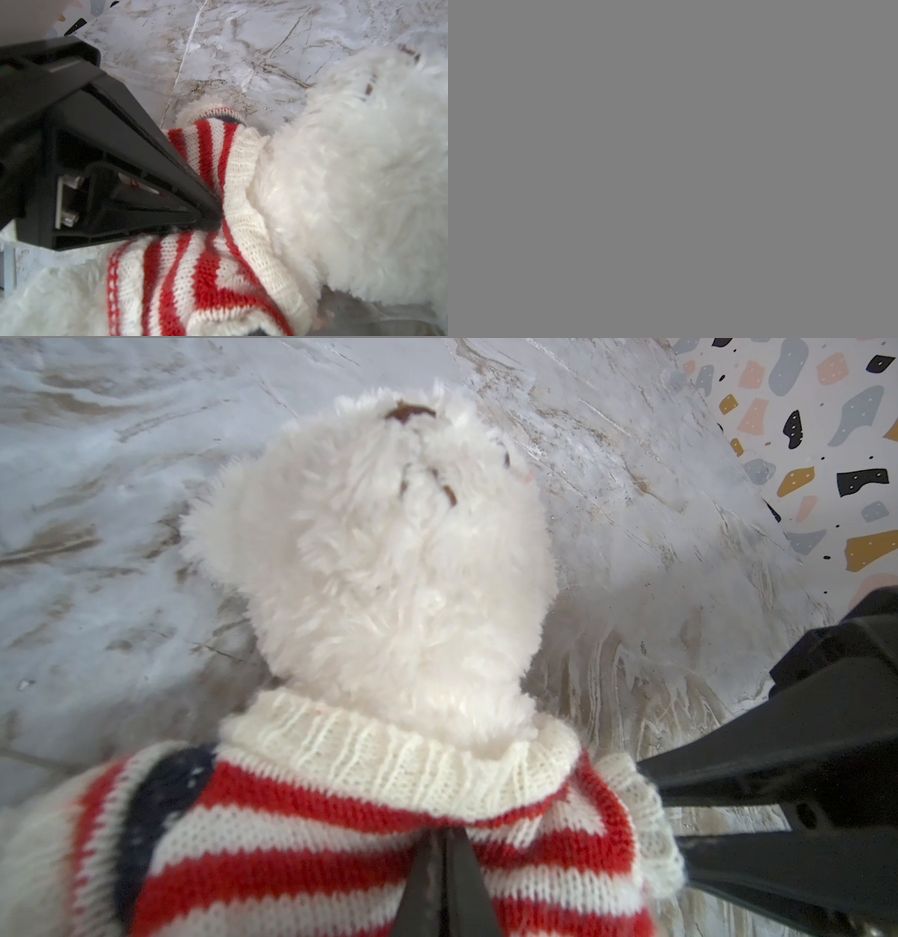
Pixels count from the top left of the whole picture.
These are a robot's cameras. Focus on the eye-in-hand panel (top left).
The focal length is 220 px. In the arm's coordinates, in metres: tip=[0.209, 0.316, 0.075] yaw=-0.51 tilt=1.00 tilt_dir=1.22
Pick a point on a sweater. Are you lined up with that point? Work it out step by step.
Sweater: at (195, 276)
Where the gripper would land if lowered straight down: (231, 325)
Error right in the picture ≈ -0.011 m
Error up in the picture ≈ 0.015 m
Picture right, in the arm's axes = (cos(yaw), sin(yaw)) = (cos(-0.51), sin(-0.51)) = (0.873, -0.488)
Picture up, in the arm's axes = (-sin(yaw), cos(yaw)) = (0.488, 0.873)
Move = error right × picture right + error up × picture up = -0.011 × (0.873, -0.488) + 0.015 × (0.488, 0.873) = (-0.002, 0.018) m
New position = tip + move = (0.209, 0.316) + (-0.002, 0.018) = (0.207, 0.334) m
Length of the move = √((-0.002)² + 0.018²) = 0.018 m
Lined up (within 0.02 m)? 0.018 < 0.02, so yes
